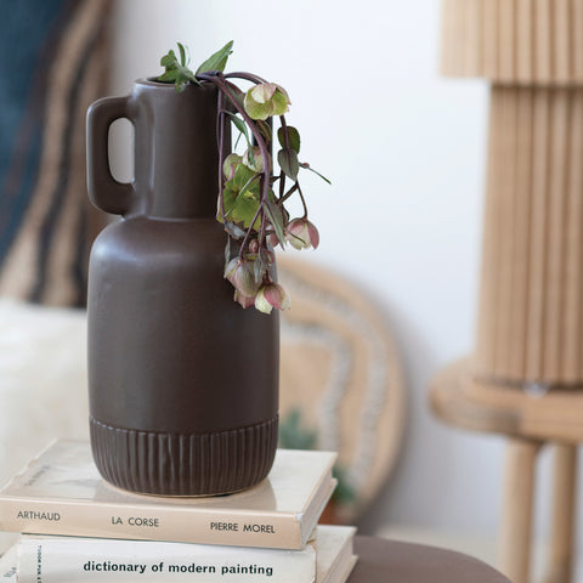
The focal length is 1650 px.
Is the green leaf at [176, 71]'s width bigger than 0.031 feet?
Yes
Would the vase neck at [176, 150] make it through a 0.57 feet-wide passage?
Yes
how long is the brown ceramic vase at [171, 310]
About 1 foot
